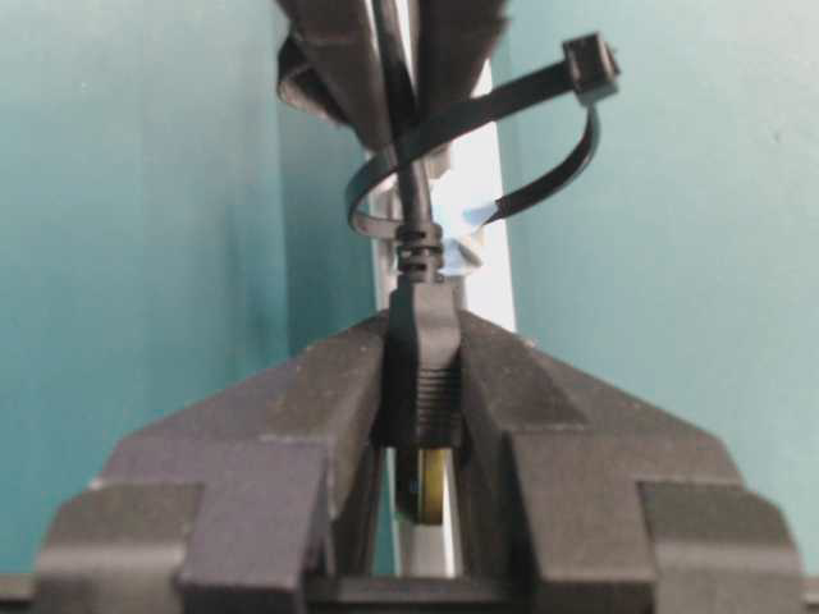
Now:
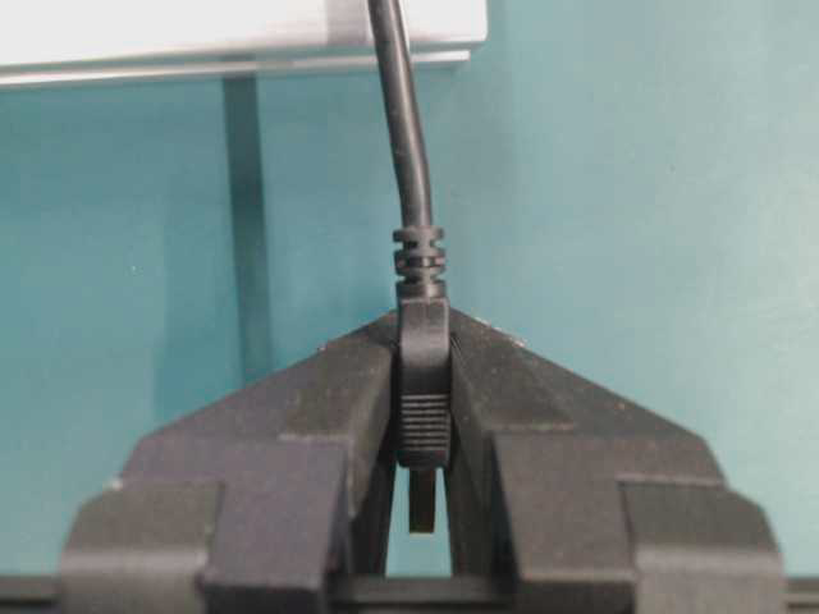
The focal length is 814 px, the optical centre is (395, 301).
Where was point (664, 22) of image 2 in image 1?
out of view
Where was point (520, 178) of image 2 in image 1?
out of view
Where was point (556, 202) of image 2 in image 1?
out of view
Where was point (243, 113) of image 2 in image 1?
out of view
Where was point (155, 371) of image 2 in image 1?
out of view
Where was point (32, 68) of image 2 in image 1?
out of view
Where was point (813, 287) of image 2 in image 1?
out of view
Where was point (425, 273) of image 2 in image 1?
moved
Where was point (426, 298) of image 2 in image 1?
moved
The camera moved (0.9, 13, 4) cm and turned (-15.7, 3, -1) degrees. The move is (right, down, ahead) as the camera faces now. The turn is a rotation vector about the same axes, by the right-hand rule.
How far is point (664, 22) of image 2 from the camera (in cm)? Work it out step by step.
Same point in image 1: out of view, so can't triangulate
Depth by eye ≈ 17.2 cm
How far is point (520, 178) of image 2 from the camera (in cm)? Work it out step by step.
Same point in image 1: out of view, so can't triangulate
Depth by eye ≈ 17.3 cm
